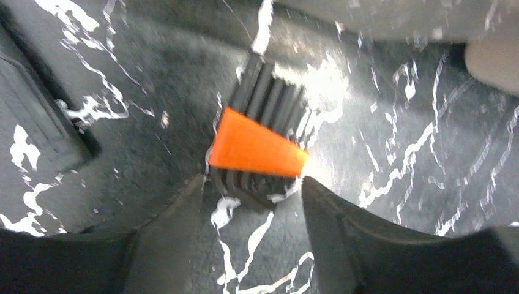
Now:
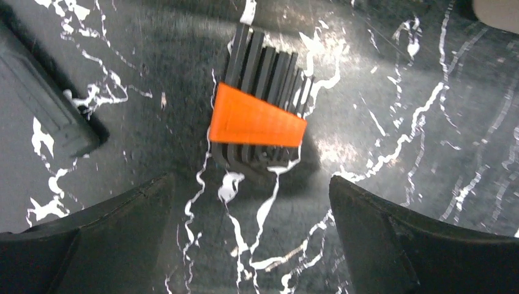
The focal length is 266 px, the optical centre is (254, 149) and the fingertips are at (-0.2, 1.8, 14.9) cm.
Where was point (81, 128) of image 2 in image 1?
[74, 142]
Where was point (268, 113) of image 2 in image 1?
[272, 142]
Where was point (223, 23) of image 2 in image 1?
[235, 50]
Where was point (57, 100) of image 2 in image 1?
[49, 111]
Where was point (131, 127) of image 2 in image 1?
[127, 145]
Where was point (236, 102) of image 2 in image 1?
[241, 129]
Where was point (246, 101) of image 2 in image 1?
[251, 129]
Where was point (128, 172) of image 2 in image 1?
[117, 191]
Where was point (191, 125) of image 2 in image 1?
[191, 148]
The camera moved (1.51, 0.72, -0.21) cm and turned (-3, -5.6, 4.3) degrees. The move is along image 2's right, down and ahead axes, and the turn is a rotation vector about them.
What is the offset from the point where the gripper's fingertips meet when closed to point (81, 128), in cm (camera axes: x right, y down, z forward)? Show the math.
Same point in image 1: (74, 142)
Lens distortion: small
Without the rotation = (74, 142) rotated by (3, 5.6, -4.3) degrees = (109, 141)
Shift in x = 109 - 81 = 28 px
Pixels from centre = 109 - 254 = -145 px
Depth = (focal length × move right - pixels from centre × move ahead) / shift = (266 × 1.51 - (-145) × (-0.21)) / 28 = (401.66 - 30.45) / 28 = 371.21 / 28 = 13.3 cm
Right of the camera ≈ -8.8 cm
Down from the camera ≈ -1.1 cm
From the fingertips = (right, down, depth) - fingertips = (-8.8, -1.1, 13.3) - (-0.2, 1.8, 14.9) = (-8.6, -2.9, -1.6) cm
Between the fingers? no
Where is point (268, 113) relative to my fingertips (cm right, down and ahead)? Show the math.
Same point in image 1: (272, 142)
Lens distortion: small
Without the rotation = (272, 142) rotated by (3, 5.6, -4.3) degrees = (297, 126)
Shift in x = 297 - 268 = 29 px
Pixels from centre = 297 - 254 = 43 px
Depth = (focal length × move right - pixels from centre × move ahead) / shift = (266 × 1.51 - 43 × (-0.21)) / 29 = (401.66 - (-9.03)) / 29 = 410.69 / 29 = 14.2 cm
Right of the camera = (x - centre x) × depth / focal length = (268 - 254) × 14.2 / 266 = 0.7 cm
Down from the camera = (y - centre y) × depth / focal length = (113 - 149) × 14.2 / 266 = -1.9 cm
From the fingertips = (right, down, depth) - fingertips = (0.7, -1.9, 14.2) - (-0.2, 1.8, 14.9) = (0.9, -3.7, -0.7) cm
Between the fingers? no
